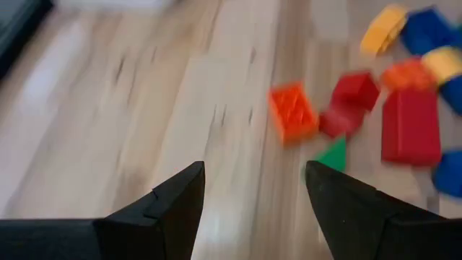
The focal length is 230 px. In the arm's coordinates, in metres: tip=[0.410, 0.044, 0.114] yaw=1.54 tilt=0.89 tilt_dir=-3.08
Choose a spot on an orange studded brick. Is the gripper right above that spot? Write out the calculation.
Orange studded brick: pixel (294, 115)
Going straight down, the gripper lands at: (259, 214)
Error right in the image ≈ 0.036 m
Error up in the image ≈ 0.079 m
Image right, in the arm's axes = (cos(yaw), sin(yaw)) = (cos(1.54), sin(1.54)) = (0.031, 1.000)
Image up, in the arm's axes = (-sin(yaw), cos(yaw)) = (-1.000, 0.031)
Move = error right × image right + error up × image up = 0.036 × (0.031, 1.000) + 0.079 × (-1.000, 0.031) = (-0.078, 0.038) m
Target = tip + move = (0.410, 0.044) + (-0.078, 0.038) = (0.332, 0.082) m
Length of the move = √((-0.078)² + 0.038²) = 0.087 m
Lined up (within 0.02 m)? 0.087 ≥ 0.02, so no
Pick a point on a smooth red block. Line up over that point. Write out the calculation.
Smooth red block: pixel (341, 119)
Going straight down, the gripper lands at: (259, 214)
Error right in the image ≈ 0.074 m
Error up in the image ≈ 0.072 m
Image right, in the arm's axes = (cos(yaw), sin(yaw)) = (cos(1.54), sin(1.54)) = (0.031, 1.000)
Image up, in the arm's axes = (-sin(yaw), cos(yaw)) = (-1.000, 0.031)
Move = error right × image right + error up × image up = 0.074 × (0.031, 1.000) + 0.072 × (-1.000, 0.031) = (-0.070, 0.076) m
Target = tip + move = (0.410, 0.044) + (-0.070, 0.076) = (0.340, 0.120) m
Length of the move = √((-0.070)² + 0.076²) = 0.103 m
Already lined up (within 0.02 m)? 0.103 ≥ 0.02, so no
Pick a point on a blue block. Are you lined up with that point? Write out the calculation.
Blue block: pixel (448, 172)
Going straight down, the gripper lands at: (259, 214)
Error right in the image ≈ 0.141 m
Error up in the image ≈ 0.022 m
Image right, in the arm's axes = (cos(yaw), sin(yaw)) = (cos(1.54), sin(1.54)) = (0.031, 1.000)
Image up, in the arm's axes = (-sin(yaw), cos(yaw)) = (-1.000, 0.031)
Move = error right × image right + error up × image up = 0.141 × (0.031, 1.000) + 0.022 × (-1.000, 0.031) = (-0.018, 0.142) m
Target = tip + move = (0.410, 0.044) + (-0.018, 0.142) = (0.392, 0.186) m
Length of the move = √((-0.018)² + 0.142²) = 0.143 m
Lined up (within 0.02 m)? 0.143 ≥ 0.02, so no
